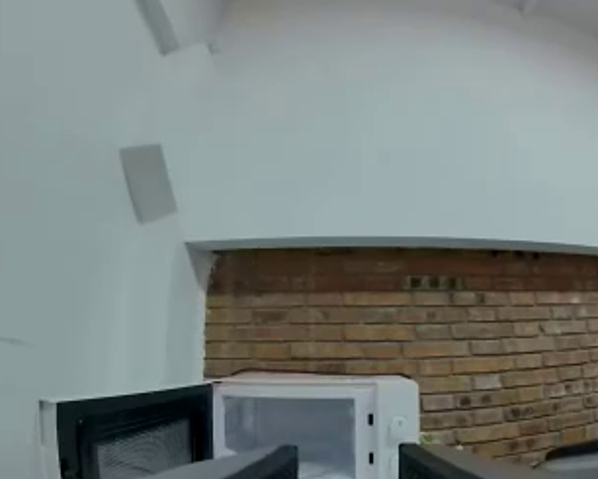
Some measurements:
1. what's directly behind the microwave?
A brick wall is behind it.
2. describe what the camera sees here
A white microwave with its dark door swung open sits in front of a brick wall, with plain pale wall above and to the left and dark gripper fingers at the bottom edge.
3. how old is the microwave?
Can't tell its age from a photo.
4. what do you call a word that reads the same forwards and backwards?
It's called a palindrome.
5. What's the camera's distance to point 524,81? No need to be exact.
Roughly 109 centimetres.
6. At what distance from the camera does point 131,423 appear? No need to be exact.
Roughly 34 centimetres.
7. Hey, which is nearer the camera, the microwave at pixel 317,433 or point 385,178?
The microwave at pixel 317,433.
